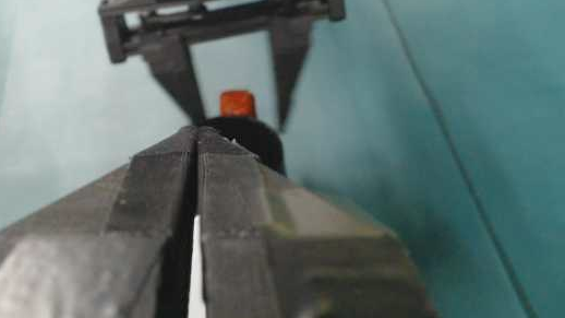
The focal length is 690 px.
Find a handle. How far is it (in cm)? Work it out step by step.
Location: (237, 101)
Opposite edges: (219, 103), (255, 103)
Size in the image = 255 - 219 = 36 px
True size ~ 2.3 cm
Distance = focal length * true size / size in the image = 690 * 2.3 / 36 = 44.1 cm
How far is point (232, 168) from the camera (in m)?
0.10
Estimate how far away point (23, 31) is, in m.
0.65
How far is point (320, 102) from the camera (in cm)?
51.6
